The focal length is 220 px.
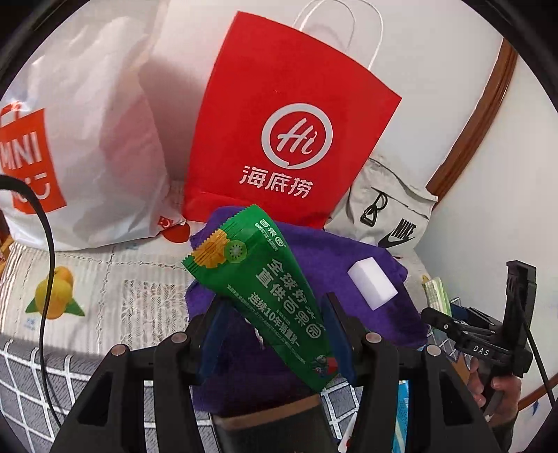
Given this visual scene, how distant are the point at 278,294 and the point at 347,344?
1.71 inches

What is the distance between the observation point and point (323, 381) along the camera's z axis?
127 millimetres

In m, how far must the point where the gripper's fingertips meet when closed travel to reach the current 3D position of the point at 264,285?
0.034

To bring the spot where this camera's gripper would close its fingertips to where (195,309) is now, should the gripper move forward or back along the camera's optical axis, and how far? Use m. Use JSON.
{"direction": "forward", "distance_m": 0.047}

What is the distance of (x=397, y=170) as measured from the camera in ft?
1.129

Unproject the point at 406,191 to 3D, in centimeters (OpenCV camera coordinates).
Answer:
(26.5, -10.3, 36.7)

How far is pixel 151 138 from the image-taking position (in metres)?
0.171

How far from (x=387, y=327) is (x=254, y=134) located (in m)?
0.333

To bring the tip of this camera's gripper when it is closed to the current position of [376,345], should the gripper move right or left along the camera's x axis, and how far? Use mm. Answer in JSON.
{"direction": "right", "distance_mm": 38}

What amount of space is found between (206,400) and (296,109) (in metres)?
0.274

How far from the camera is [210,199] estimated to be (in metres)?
0.269

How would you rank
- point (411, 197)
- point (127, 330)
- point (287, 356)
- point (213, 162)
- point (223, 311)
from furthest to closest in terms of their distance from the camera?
1. point (411, 197)
2. point (213, 162)
3. point (127, 330)
4. point (287, 356)
5. point (223, 311)

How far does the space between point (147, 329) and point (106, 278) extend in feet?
0.246

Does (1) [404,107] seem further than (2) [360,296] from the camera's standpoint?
Yes

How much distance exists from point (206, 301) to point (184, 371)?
125 millimetres

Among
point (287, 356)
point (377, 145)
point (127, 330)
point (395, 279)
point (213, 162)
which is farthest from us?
point (377, 145)

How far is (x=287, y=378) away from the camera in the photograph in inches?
6.06

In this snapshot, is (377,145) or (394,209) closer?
(394,209)

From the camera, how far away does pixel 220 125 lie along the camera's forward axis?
0.198 meters

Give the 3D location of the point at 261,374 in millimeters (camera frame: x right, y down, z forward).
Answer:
(-12, 111, 156)

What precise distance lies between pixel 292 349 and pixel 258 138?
0.208 meters

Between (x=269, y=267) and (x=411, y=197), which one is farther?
(x=411, y=197)

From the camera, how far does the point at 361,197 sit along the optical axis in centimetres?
34.6

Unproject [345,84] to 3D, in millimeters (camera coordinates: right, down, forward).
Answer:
(78, -175, 181)

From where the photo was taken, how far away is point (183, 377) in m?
0.055

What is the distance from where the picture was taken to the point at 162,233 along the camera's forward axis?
9.86 inches

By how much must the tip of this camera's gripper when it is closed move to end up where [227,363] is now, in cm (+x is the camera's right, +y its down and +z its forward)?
(-3.7, 6.0, 1.5)
